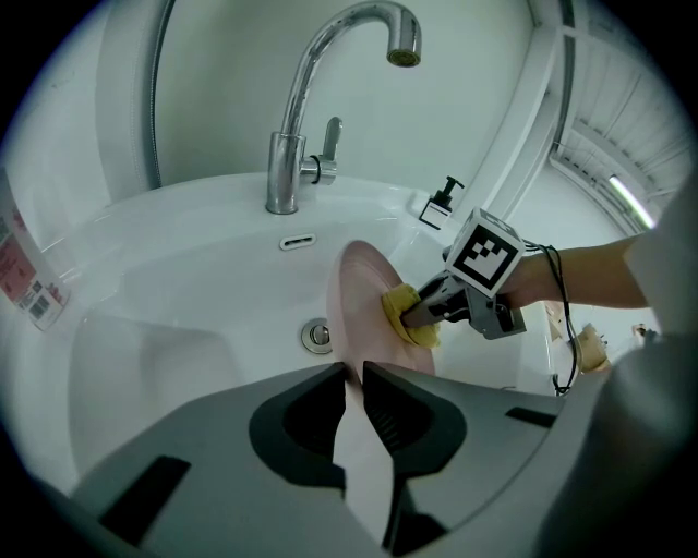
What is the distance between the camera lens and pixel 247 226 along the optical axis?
180mm

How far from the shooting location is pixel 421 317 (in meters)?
0.22

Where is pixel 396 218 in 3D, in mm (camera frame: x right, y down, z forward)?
(96, -135, 335)

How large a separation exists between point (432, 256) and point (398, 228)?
10.6 centimetres

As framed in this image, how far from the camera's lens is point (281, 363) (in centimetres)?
21.2

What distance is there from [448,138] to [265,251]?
2.912ft

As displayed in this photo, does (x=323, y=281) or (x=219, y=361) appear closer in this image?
(x=219, y=361)

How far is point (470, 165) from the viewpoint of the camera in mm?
769

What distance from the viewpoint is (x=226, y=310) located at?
0.644 ft

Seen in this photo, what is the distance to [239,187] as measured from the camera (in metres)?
0.19

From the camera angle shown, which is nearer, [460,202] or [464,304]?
[464,304]

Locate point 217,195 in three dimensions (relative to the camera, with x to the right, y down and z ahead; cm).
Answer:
(-18.8, -12.0, 17.9)

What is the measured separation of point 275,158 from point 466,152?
1045mm

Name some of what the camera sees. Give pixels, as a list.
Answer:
- plate [364,290]

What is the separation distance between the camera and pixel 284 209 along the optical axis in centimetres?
21.4

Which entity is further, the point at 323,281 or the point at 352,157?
the point at 352,157

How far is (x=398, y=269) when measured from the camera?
0.41 meters

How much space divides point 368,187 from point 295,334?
1.105ft
